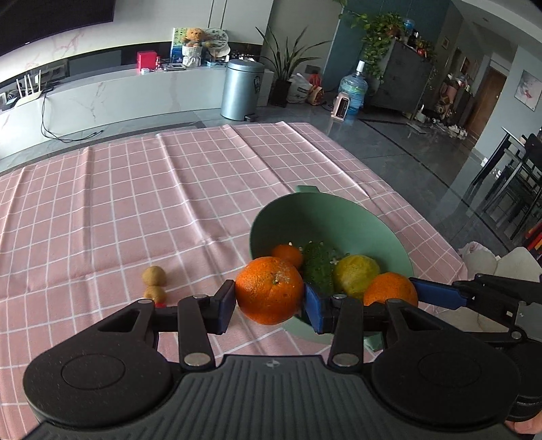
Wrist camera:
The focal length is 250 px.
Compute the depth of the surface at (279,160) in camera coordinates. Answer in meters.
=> 0.526m.
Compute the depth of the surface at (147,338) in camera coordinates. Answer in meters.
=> 0.070m.
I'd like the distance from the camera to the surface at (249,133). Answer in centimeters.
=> 59.3cm.
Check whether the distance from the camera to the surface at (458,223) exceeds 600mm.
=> Yes.
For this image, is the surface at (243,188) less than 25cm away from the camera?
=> No.
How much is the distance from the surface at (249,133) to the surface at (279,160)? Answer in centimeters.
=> 13.3cm.
